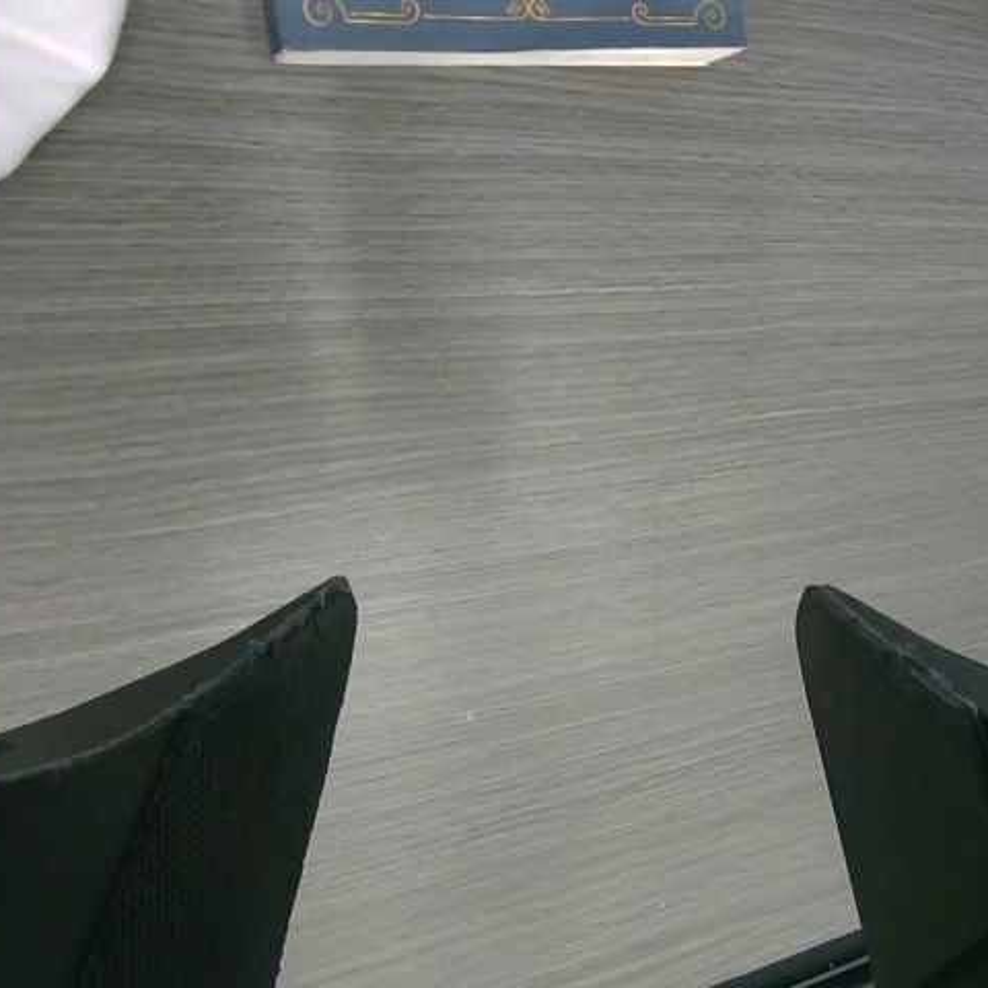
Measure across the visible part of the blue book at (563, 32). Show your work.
True size: about 14.6 cm
Edges: (270, 32), (744, 32)
Apparent size = 744 - 270 = 474 px
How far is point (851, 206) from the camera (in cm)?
32.4
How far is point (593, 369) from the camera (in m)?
0.29
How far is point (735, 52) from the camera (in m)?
0.27
